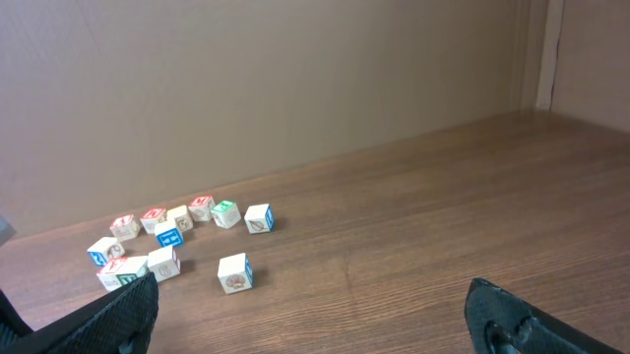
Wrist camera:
- How far is the pale cream cube at pixel (162,264) in front of your fingers, counting only the direction they point? Use centimetres.
- 24.1 cm
- Still short of the blue-lettered cube at pixel (259,215) after the jaws advance 70 cm straight ahead? Write 1 for yes and 0 for no.
- 0
- Where's the blue-lettered cube at pixel (259,215) relative to the claw, left or right?
- left
- Determine if the pale cream cube at pixel (162,264) is positioned left of the end effector. Write 1 for yes and 0 for no.
- 1
